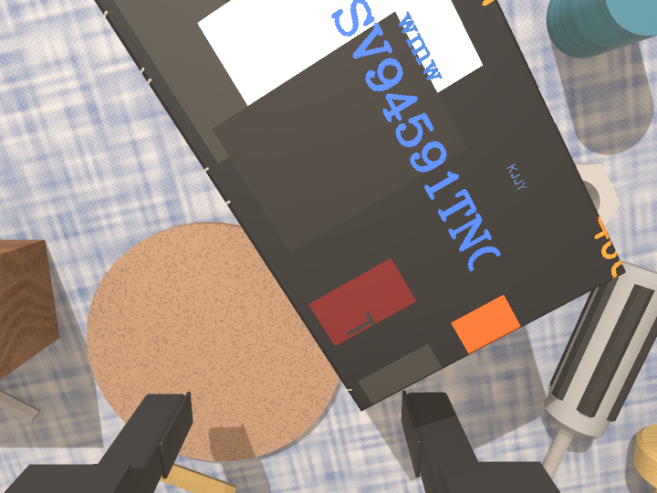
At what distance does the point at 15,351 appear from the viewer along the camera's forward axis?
150mm

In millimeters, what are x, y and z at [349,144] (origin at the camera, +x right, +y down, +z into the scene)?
(4, -19, 83)

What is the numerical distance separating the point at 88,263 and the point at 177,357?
0.048 metres

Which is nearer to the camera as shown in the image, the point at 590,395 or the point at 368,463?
the point at 590,395

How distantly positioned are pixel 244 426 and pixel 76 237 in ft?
0.313

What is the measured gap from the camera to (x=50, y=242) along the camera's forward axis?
0.166m

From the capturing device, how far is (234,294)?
0.544 feet

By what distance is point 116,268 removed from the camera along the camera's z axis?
0.164m

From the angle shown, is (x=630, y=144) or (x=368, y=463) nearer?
(x=630, y=144)

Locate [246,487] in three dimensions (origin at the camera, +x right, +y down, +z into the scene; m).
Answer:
(-0.034, 0.100, 0.189)

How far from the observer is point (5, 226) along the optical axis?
0.165 m

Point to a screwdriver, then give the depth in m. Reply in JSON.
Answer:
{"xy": [602, 359], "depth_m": 0.153}

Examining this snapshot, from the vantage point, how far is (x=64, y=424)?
183mm

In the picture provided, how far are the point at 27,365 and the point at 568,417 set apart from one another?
0.667 ft

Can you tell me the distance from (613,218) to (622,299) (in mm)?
31

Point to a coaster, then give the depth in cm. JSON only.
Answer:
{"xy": [208, 341], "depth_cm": 17.0}

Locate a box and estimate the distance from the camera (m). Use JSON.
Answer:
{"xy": [380, 169], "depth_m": 0.084}

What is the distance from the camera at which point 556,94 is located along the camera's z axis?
15.3 centimetres

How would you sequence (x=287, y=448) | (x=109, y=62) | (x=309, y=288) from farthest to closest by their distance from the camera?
(x=287, y=448) > (x=109, y=62) > (x=309, y=288)

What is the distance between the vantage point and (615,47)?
135mm
